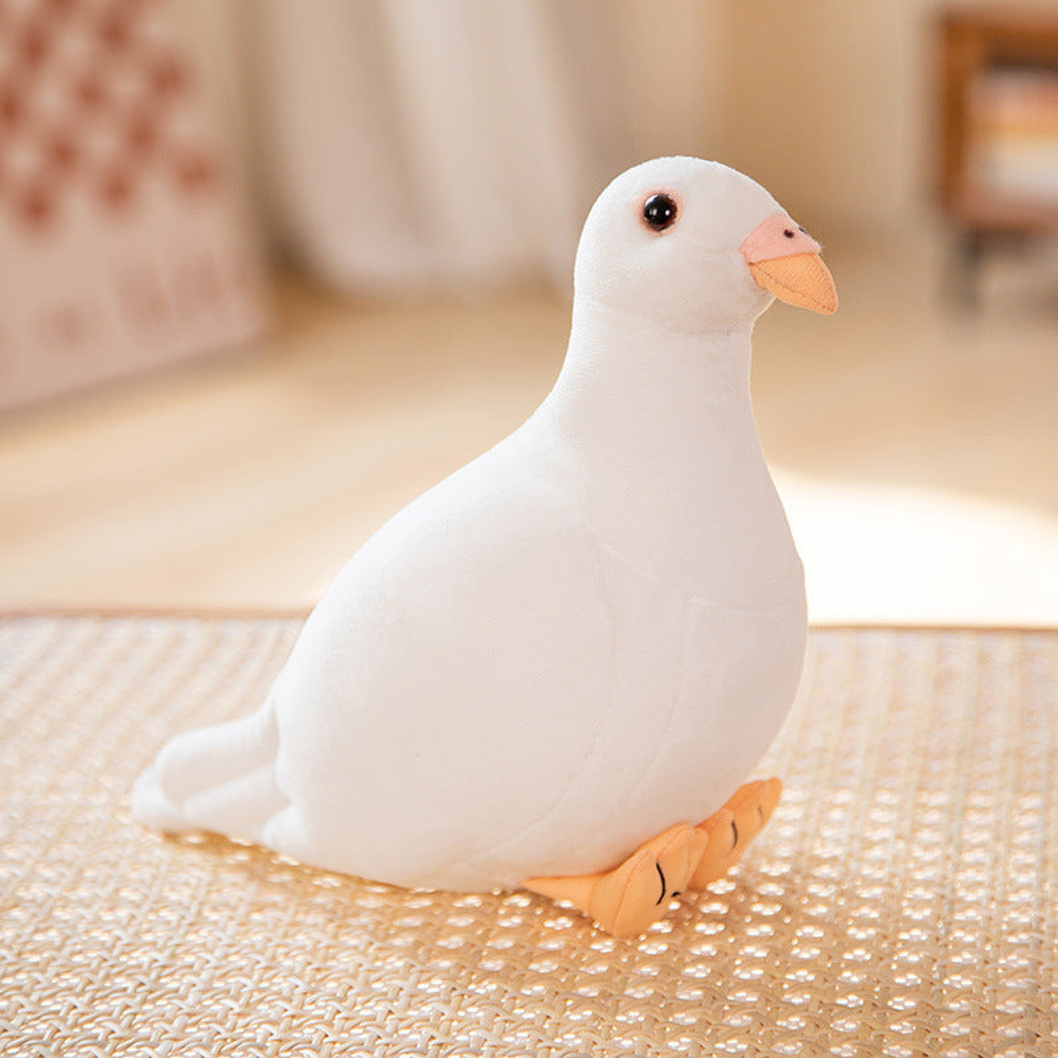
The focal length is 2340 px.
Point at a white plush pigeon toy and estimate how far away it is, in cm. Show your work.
Pixel: (561, 607)
Edge pixels: (386, 877), (794, 221)
Span in the image = √((794 − 386)² + (877 − 221)²) = 773 px
Actual span ≈ 23.0 cm
Depth = focal length × actual span / span in the image = 2340 × 23.0 / 773 = 69.6 cm
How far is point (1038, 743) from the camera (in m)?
0.843
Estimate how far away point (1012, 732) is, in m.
0.854
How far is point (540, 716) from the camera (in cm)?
68.9
